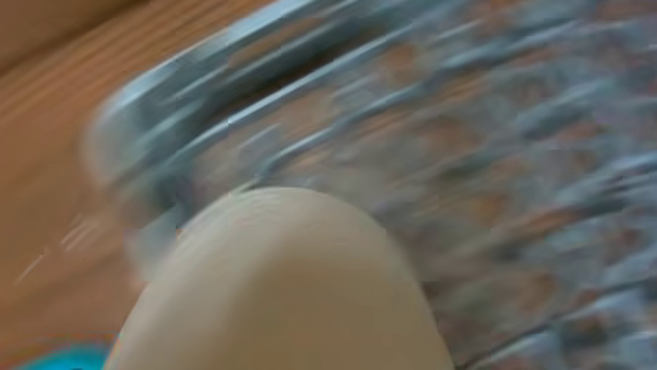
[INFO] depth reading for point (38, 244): 35.6 cm
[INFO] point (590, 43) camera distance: 35.3 cm
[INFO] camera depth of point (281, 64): 35.7 cm
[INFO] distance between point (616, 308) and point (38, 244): 37.8 cm
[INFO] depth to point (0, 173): 36.6 cm
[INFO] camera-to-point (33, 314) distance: 34.8 cm
